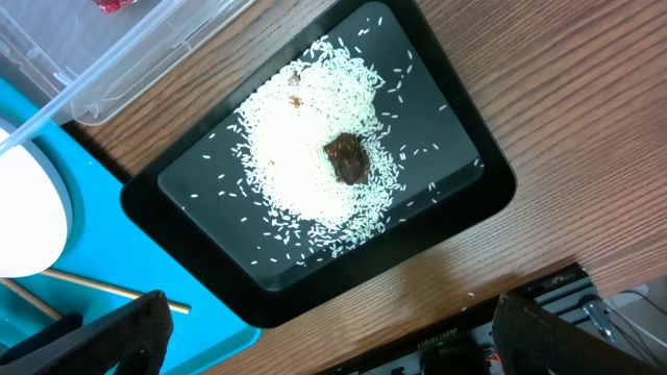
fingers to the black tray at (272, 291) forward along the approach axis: 21 cm
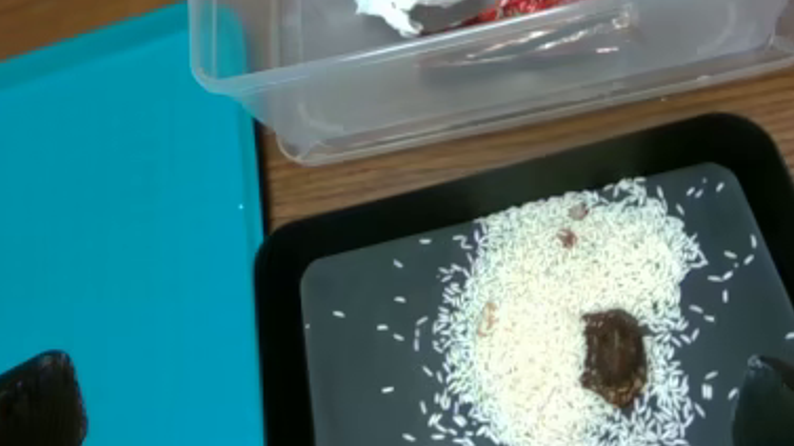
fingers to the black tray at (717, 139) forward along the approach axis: 25 cm
